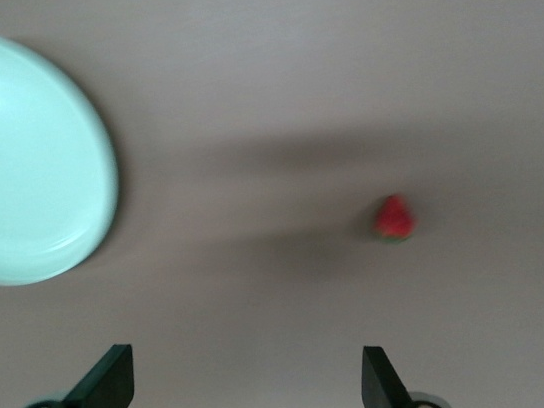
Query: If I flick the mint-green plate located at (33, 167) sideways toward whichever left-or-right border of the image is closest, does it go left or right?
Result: Left
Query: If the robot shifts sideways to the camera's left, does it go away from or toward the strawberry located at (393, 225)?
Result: Away from
